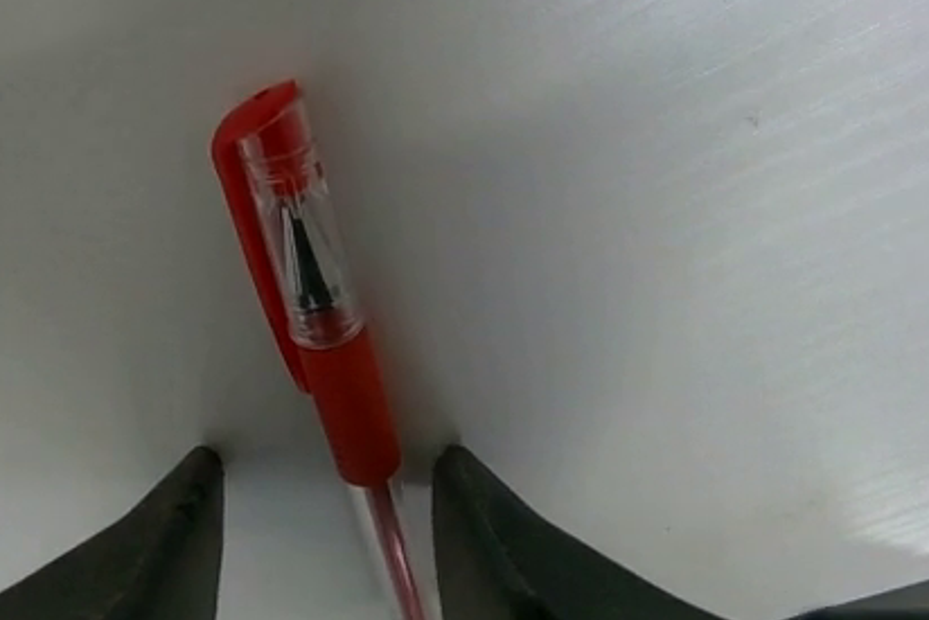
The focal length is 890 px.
the red pen from gripper fingertips (m)	0.06
